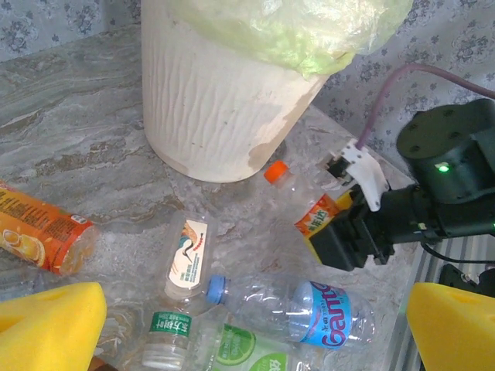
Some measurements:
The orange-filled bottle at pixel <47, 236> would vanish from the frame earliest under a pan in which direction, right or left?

right

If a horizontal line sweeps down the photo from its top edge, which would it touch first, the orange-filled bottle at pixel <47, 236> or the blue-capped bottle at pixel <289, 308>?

the orange-filled bottle

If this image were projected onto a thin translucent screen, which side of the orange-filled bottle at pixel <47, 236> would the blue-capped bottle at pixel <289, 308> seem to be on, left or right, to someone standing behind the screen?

left

